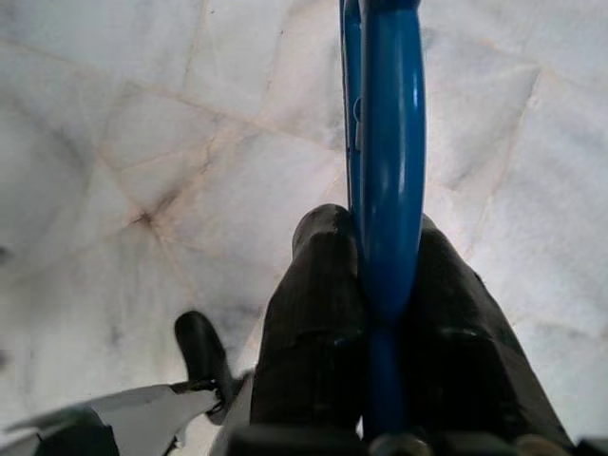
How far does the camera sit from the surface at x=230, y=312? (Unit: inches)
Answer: Around 25.7 inches.
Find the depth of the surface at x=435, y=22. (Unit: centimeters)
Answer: Around 68.0 centimeters.
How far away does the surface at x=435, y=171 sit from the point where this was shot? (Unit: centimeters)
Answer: Around 66.0 centimeters.
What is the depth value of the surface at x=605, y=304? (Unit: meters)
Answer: Around 0.640 meters.
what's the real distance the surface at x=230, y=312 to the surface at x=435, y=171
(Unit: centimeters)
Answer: Around 42.5 centimeters.
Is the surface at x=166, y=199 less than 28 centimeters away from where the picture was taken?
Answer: No.
